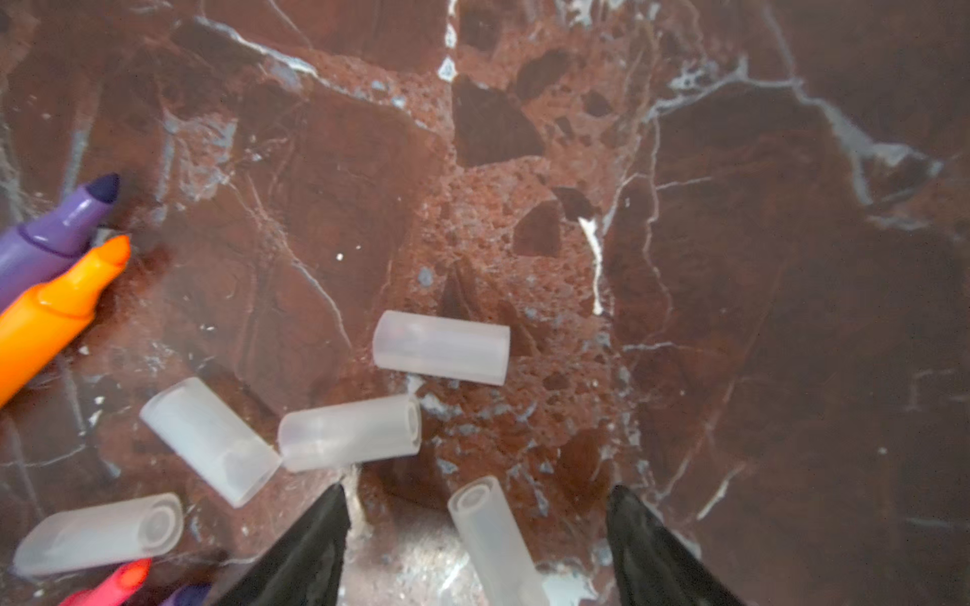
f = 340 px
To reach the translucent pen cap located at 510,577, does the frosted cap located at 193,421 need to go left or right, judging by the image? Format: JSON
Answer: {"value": "right"}
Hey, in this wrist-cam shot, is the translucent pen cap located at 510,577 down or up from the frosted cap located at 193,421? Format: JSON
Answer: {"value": "down"}
